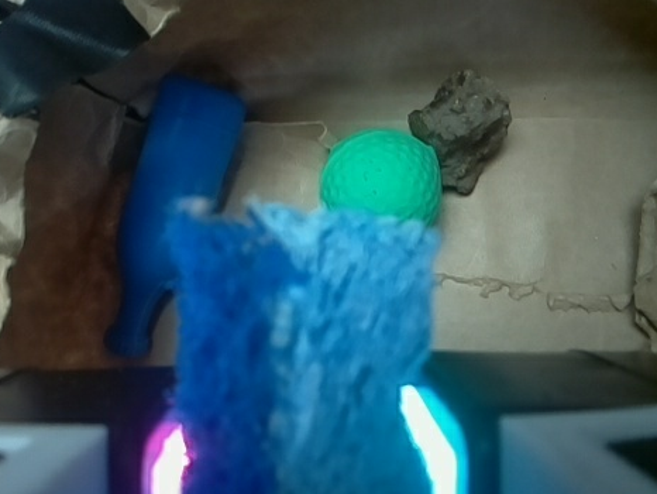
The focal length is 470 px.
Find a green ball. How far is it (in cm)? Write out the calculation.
Location: (379, 170)
Edges: (328, 163), (441, 183)
Size in pixels = sqrt((441 - 328)^2 + (183 - 163)^2) = 115 px
Physical size: about 3.5 cm
Distance = focal length * physical size / size in pixels = 470 * 3.5 / 115 = 14.3 cm
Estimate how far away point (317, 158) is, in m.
0.183
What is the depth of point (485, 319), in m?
0.157
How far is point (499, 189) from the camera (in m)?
0.162
